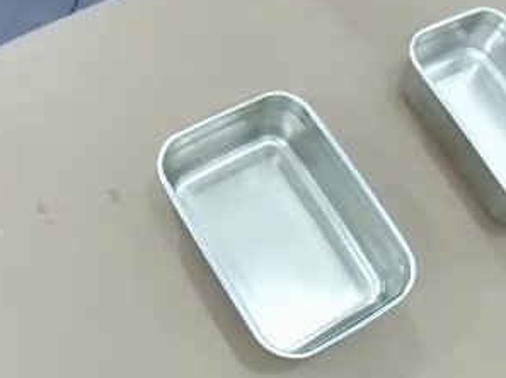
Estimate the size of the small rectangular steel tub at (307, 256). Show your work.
Real size ≈ 18.9 cm
Edges: (220, 113), (355, 330)
Size in pixels = √((355 - 220)² + (330 - 113)²) = 256 px
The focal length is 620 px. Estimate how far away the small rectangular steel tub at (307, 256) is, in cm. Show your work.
Depth = focal length × real size / size in pixels = 620 × 18.9 / 256 = 45.8 cm
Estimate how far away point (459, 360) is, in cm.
45.0
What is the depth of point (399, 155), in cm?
50.1
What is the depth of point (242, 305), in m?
0.412
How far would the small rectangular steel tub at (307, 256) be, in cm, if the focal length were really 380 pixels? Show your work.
Depth = focal length × real size / size in pixels = 380 × 18.9 / 256 = 28.1 cm
